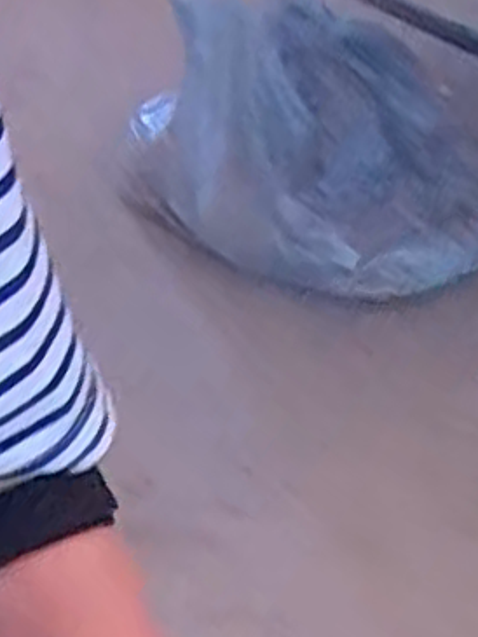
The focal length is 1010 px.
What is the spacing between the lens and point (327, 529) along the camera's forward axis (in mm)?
1161

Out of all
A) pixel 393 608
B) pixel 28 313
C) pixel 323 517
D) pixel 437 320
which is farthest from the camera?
pixel 437 320

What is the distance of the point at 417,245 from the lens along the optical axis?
4.687ft

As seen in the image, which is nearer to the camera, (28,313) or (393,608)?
(28,313)

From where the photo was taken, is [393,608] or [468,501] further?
[468,501]

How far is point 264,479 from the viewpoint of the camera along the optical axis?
3.950 feet

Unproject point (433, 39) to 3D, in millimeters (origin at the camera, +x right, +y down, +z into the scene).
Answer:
(320, -453, 1704)

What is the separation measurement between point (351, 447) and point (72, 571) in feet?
3.126

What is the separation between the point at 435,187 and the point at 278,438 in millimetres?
454

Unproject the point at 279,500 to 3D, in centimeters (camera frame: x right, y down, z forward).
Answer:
(4.9, 21.6, 118.3)

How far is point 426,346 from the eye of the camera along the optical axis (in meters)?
1.348

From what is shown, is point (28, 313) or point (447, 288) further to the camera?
point (447, 288)

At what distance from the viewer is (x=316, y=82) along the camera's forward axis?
1428 mm

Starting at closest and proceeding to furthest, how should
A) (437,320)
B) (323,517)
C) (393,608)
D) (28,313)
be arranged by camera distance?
(28,313) → (393,608) → (323,517) → (437,320)

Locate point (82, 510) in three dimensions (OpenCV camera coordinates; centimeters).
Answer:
(-5.3, 6.5, 34.0)

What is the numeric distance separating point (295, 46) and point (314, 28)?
0.070m

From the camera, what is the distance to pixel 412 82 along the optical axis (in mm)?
1585

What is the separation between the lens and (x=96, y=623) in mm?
325

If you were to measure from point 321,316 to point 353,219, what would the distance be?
0.142 m

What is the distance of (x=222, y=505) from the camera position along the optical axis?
115.7cm

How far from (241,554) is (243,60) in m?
0.660

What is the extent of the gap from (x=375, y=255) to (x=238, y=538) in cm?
48.3

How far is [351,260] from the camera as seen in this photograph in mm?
1408
